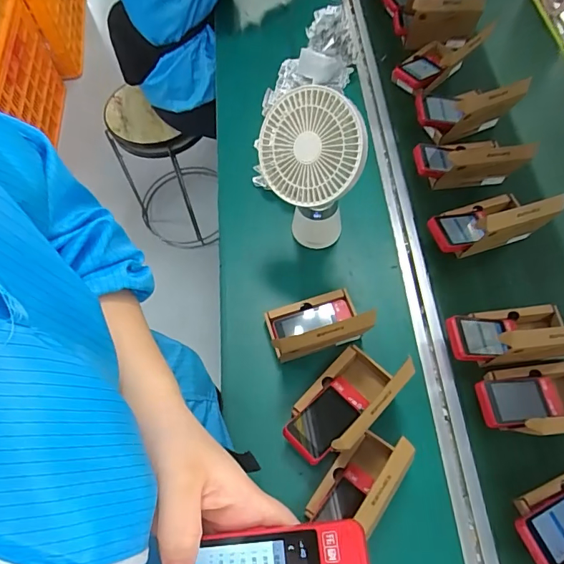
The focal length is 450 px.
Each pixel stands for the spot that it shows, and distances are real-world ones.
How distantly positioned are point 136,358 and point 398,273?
20.76 inches

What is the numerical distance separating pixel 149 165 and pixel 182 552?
1646 millimetres

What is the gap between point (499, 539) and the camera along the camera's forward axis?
57.9 centimetres

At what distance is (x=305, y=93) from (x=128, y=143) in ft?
3.117

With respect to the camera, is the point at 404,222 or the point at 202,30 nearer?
the point at 404,222

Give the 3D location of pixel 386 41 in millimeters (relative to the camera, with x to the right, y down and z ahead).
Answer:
(245, -564, 1076)

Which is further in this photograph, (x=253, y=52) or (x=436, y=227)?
(x=253, y=52)

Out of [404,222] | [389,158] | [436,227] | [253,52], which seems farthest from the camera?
[253,52]

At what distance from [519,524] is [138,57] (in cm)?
140.7

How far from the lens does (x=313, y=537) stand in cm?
24.2

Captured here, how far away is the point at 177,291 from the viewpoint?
5.828ft

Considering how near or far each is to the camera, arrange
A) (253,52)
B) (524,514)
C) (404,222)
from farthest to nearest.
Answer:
(253,52) > (404,222) > (524,514)

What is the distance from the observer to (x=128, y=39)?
1305 mm

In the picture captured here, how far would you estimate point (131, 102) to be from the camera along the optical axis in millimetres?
1457

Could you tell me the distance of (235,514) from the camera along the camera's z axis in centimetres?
26.0

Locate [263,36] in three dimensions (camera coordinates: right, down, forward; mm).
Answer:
(-45, -605, 1131)

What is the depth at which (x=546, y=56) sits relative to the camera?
1.193 meters

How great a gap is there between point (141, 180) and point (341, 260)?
122.3 cm

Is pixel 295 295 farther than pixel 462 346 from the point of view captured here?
Yes

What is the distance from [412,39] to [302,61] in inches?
13.64

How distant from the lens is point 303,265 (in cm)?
75.8

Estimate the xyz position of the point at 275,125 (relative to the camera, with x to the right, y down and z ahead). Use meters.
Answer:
(-0.009, -0.215, 0.627)

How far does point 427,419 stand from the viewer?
63.7cm
